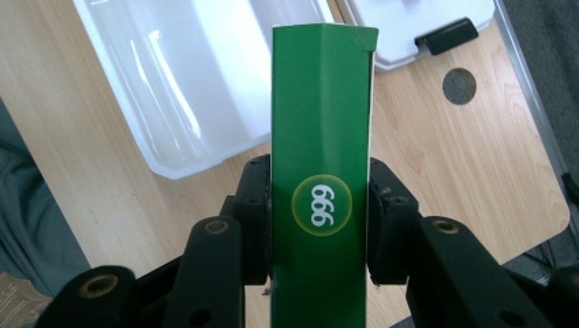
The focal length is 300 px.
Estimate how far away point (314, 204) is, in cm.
8.4
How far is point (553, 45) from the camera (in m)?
1.126
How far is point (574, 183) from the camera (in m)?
1.115
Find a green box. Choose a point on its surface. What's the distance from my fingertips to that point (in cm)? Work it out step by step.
Where the fingertips would meet: pixel (312, 181), depth ≈ 11.2 cm
Green box: pixel (322, 51), depth ≈ 8.0 cm
Forward = object depth - fingertip depth = 8.0 - 11.2 = -3.2 cm
Right of the fingertips ≈ 0.0 cm
Down from the fingertips ≈ -3.7 cm
Total distance = √(forward² + right² + down²) = √((-3.2)² + 0.0² + (-3.7)²) = 4.9 cm
